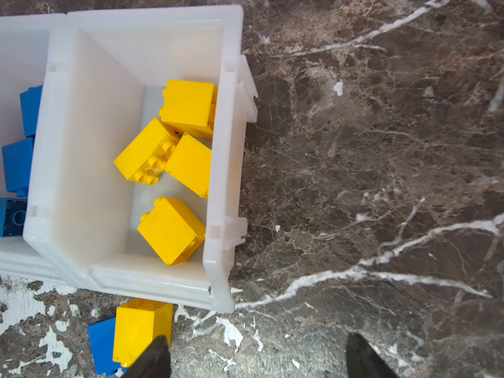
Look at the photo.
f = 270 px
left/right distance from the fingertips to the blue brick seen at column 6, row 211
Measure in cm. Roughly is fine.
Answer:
Left: 21 cm
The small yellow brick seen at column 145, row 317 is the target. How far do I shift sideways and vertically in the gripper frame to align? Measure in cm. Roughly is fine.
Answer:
Left: 8 cm, then down: 8 cm
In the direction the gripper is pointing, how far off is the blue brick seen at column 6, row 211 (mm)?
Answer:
138 mm
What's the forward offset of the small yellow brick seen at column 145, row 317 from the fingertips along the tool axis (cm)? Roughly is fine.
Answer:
8 cm
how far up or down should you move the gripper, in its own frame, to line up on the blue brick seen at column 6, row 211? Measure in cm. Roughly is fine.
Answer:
Down: 2 cm
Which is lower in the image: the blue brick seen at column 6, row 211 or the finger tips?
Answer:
The finger tips
